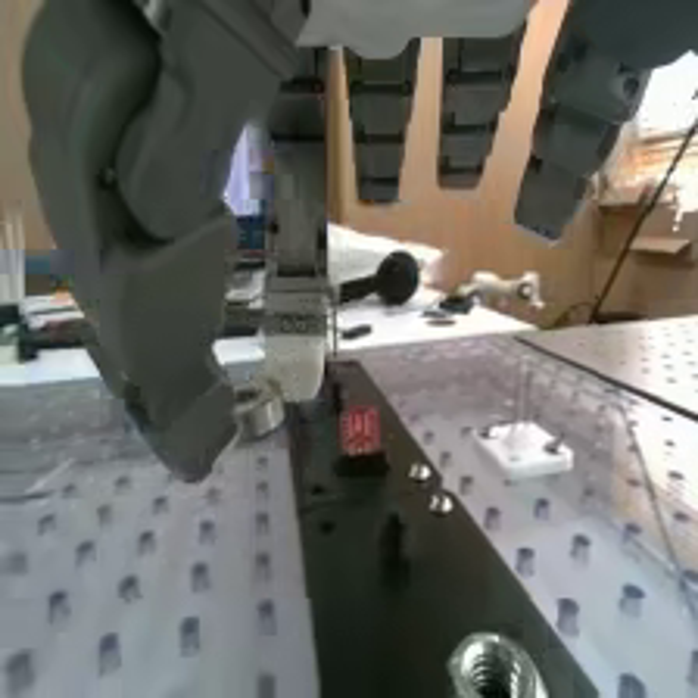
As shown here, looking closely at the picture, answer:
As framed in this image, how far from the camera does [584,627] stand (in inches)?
5.24

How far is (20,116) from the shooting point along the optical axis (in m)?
2.259

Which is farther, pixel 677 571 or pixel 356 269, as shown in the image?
pixel 356 269

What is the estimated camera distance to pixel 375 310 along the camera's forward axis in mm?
1010

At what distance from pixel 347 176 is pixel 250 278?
1.384 m

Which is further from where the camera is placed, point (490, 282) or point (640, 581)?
point (490, 282)

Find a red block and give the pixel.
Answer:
(363, 431)

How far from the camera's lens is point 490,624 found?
0.414 feet

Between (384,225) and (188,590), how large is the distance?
99.61 inches

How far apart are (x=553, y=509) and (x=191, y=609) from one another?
151 millimetres

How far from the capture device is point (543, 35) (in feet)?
8.977

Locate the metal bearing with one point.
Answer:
(260, 409)

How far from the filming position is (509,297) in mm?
2758

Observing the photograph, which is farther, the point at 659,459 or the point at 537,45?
the point at 537,45

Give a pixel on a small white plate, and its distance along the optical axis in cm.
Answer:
(525, 450), 21.9 cm

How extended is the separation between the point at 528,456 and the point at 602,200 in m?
3.374

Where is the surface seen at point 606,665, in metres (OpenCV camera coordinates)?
(0.073, 0.069, 0.122)

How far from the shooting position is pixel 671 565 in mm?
155

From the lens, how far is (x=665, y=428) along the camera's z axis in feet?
0.829

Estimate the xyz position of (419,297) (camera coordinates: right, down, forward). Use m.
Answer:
(0.173, -0.099, 1.127)
